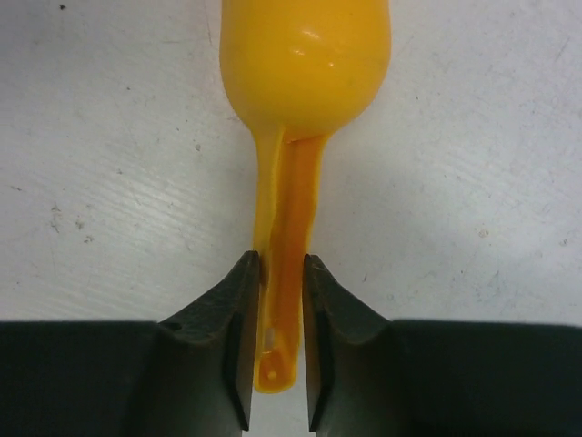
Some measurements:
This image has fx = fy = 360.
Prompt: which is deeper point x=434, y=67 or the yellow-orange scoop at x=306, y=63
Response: point x=434, y=67

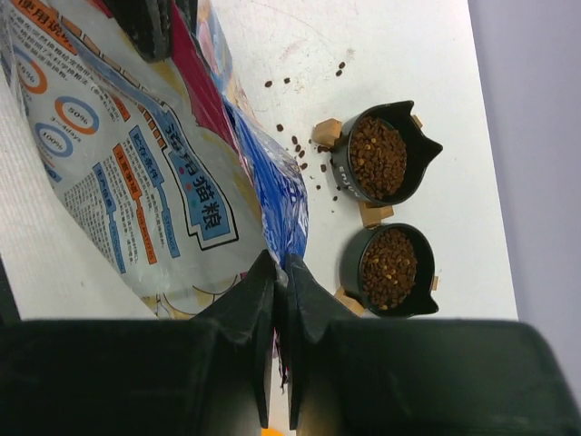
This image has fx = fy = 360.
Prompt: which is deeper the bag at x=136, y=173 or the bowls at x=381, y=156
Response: bowls

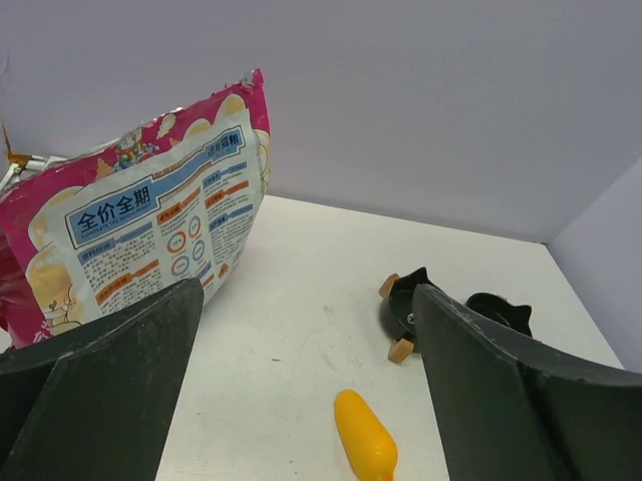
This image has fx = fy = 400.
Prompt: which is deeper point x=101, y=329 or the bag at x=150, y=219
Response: bag at x=150, y=219

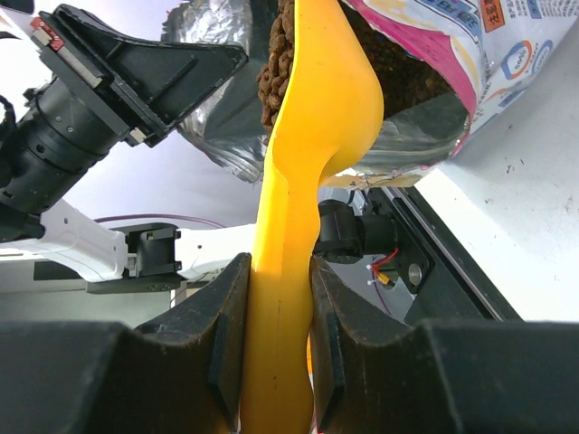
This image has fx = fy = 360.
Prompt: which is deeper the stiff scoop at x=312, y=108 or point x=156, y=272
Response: point x=156, y=272

